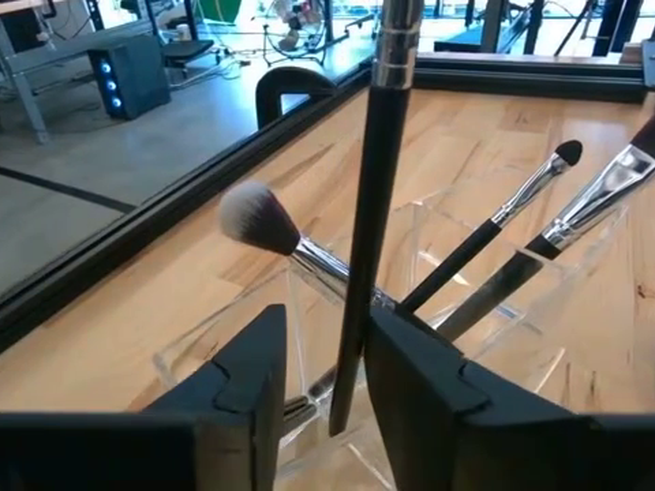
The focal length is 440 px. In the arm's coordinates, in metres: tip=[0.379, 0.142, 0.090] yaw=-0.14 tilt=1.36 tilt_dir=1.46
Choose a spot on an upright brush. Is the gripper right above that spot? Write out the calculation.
Upright brush: at (373, 205)
Going straight down, the gripper lands: below the image
Gap right in the image ≈ 0.010 m
Gap up in the image ≈ -0.010 m (measured parallel to the ground, though from here the point appears above the landing spot)
Image right, in the arm's axes = (cos(yaw), sin(yaw)) = (cos(-0.14), sin(-0.14)) = (0.990, -0.140)
Image up, in the arm's axes = (-sin(yaw), cos(yaw)) = (0.140, 0.990)
Move = gap right × image right + gap up × image up = 0.010 × (0.990, -0.140) + (-0.010) × (0.140, 0.990) = (0.009, -0.011) m
New position = tip + move = (0.379, 0.142) + (0.009, -0.011) = (0.388, 0.131) m
Length of the move = √(0.009² + (-0.011)²) = 0.014 m
Lined up (within 0.02 m)? 0.014 < 0.02, so yes
